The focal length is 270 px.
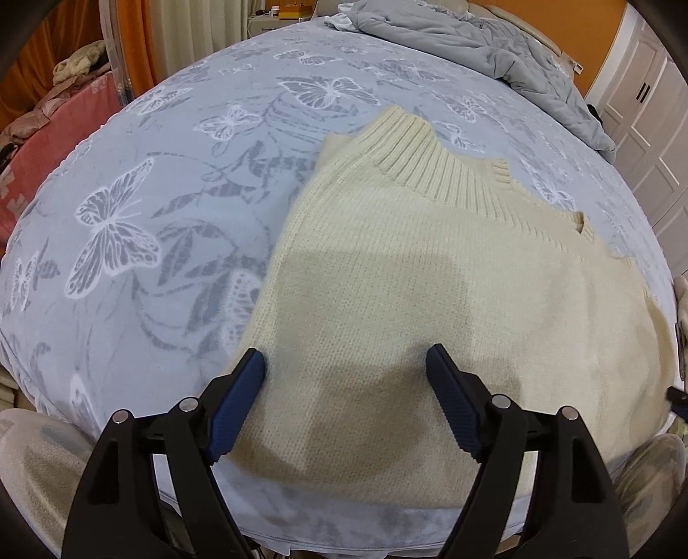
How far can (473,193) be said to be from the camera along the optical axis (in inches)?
7.34

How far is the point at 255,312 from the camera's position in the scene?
12.2cm

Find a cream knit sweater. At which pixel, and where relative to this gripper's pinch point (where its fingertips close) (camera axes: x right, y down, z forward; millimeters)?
(409, 267), offset (37, -42, 15)

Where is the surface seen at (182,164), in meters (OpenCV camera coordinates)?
(-0.137, -0.099, 0.181)

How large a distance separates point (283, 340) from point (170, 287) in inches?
3.10

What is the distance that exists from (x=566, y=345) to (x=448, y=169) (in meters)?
0.17

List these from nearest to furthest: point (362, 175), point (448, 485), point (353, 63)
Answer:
point (448, 485)
point (362, 175)
point (353, 63)

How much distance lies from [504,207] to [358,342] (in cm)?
17.5

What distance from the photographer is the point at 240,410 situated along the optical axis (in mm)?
82

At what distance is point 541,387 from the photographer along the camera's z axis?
12.8cm

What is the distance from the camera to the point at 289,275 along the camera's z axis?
0.430 feet

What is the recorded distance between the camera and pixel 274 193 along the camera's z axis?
6.97 inches

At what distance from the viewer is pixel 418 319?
0.13 meters

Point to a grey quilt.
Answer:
[495,47]

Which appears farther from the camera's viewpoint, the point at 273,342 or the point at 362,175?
the point at 362,175

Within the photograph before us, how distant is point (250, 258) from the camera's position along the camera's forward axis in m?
0.15

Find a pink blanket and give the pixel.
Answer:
(52, 142)

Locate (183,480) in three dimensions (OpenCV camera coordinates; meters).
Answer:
(-0.036, 0.045, 0.039)

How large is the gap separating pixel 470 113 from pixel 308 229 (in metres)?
0.40

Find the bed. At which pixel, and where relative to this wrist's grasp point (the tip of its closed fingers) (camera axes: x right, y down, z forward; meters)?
[172, 181], offset (-0.137, -0.114, 0.040)

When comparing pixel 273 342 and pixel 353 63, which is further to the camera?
pixel 353 63
